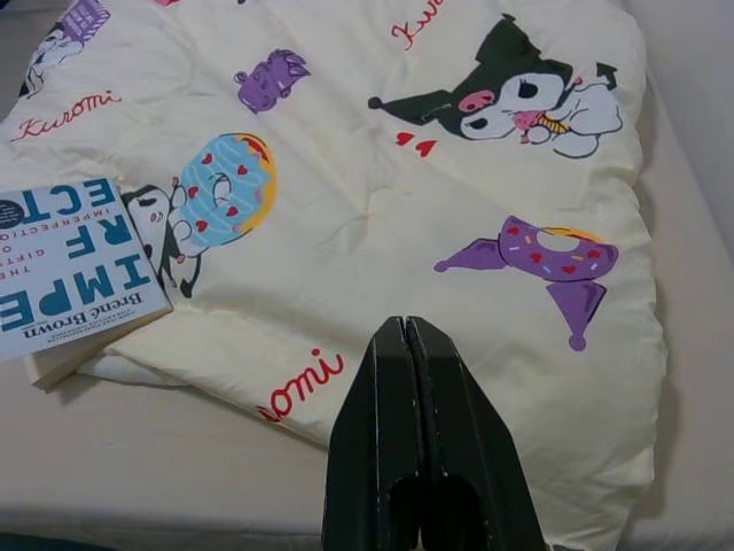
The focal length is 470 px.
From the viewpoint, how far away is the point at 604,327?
0.31 metres

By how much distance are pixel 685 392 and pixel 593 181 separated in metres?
0.19

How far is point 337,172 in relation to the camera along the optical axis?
468 mm

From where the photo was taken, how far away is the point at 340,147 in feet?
1.59

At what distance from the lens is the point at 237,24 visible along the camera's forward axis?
2.088 feet

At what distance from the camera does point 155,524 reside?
386 mm

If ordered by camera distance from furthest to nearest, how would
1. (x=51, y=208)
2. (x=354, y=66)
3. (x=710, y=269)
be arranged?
(x=354, y=66) > (x=51, y=208) > (x=710, y=269)

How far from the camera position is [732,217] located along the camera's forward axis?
473 mm

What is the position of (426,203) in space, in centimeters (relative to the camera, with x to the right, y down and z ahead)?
(5.4, -6.3, 41.5)

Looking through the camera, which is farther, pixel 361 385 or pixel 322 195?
pixel 322 195

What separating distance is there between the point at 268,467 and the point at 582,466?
0.780 ft

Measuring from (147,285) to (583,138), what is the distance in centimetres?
43.5

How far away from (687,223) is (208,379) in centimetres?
47.6

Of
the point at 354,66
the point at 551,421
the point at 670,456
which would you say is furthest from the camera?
the point at 354,66

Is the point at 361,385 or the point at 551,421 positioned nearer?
the point at 361,385

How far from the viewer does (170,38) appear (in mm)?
638

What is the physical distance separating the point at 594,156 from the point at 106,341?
18.69 inches

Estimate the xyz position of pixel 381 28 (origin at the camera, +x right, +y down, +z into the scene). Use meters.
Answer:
(0.020, -0.313, 0.588)

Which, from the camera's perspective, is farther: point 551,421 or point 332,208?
point 332,208

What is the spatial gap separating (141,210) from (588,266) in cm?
43.7

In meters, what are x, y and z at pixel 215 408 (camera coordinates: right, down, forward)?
(-0.134, 0.118, 0.415)

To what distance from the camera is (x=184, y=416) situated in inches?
16.40

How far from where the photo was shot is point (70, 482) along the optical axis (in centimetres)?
40.4
